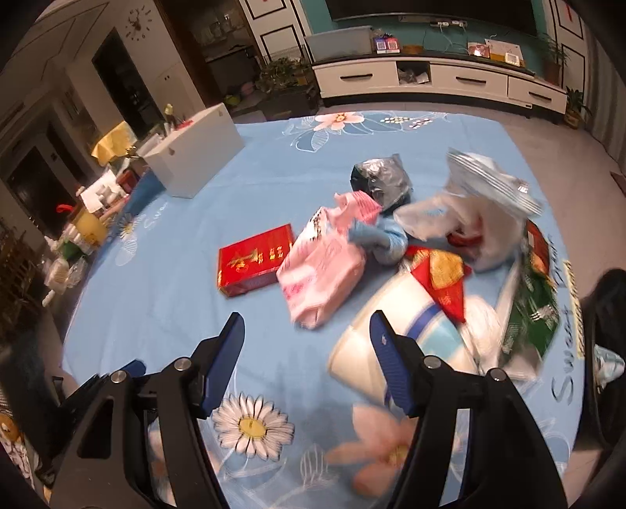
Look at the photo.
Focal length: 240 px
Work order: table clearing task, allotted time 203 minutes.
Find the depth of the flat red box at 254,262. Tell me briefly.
23.6 centimeters from the camera.
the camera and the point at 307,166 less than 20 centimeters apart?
no
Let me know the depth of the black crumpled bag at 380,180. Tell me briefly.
It's roughly 23.3 centimeters from the lens.
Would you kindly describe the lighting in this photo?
Fairly bright indoor lighting.
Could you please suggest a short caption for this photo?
Assorted litter on a floral blue tablecloth
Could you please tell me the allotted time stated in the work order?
The allotted time is 203 minutes.
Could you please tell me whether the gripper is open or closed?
It is open.
